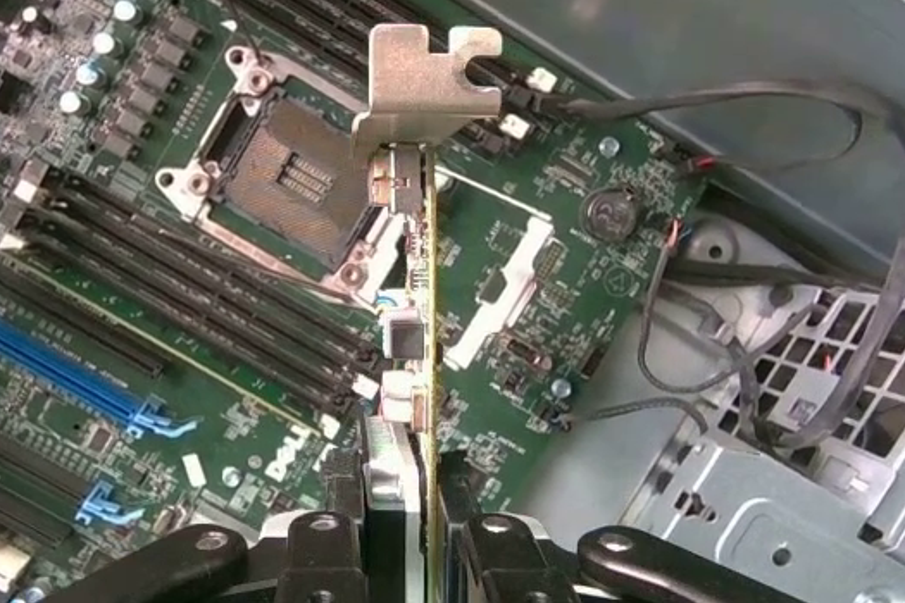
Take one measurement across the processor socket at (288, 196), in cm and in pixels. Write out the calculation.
Real span ~ 7.5 cm
Opposite edges: (250, 257), (350, 98)
Span in pixels = sqrt((350 - 250)**2 + (257 - 98)**2) = 188 px
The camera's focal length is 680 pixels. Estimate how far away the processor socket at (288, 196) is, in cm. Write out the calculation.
Depth = focal length * real span / span in pixels = 680 * 7.5 / 188 = 27.1 cm
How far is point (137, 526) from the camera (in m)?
0.280
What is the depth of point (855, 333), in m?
0.250
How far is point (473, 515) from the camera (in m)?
0.119
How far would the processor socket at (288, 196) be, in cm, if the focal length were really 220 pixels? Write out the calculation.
Depth = focal length * real span / span in pixels = 220 * 7.5 / 188 = 8.8 cm
